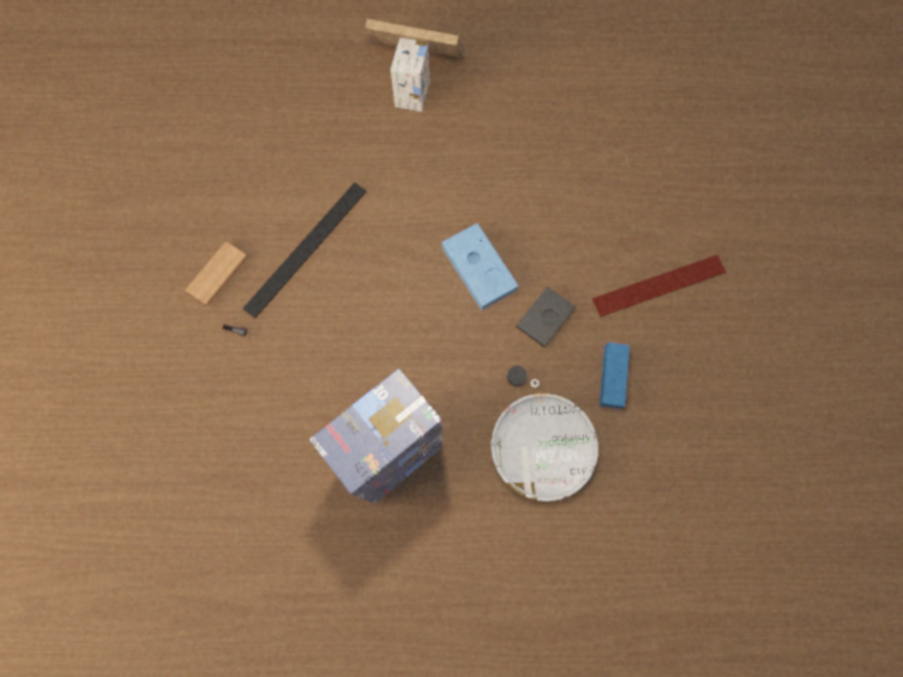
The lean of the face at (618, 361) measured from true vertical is 90 deg.
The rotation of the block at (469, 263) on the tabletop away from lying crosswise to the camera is 59 deg.
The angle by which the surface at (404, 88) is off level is 90 deg.
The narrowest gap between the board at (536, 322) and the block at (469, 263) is 31 millimetres.
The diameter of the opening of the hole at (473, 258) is 20 millimetres.
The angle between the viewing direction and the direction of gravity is 16 deg.
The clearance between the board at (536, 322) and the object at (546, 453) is 71 millimetres.
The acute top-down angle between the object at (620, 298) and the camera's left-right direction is 20 deg.
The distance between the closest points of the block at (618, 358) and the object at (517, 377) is 103 millimetres.
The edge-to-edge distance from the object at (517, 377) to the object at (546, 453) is 20 millimetres.
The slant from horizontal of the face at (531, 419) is 1 deg.
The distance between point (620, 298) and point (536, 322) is 128 millimetres.
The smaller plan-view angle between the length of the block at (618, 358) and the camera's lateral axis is 82 deg.
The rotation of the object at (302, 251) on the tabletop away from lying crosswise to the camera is 53 deg.
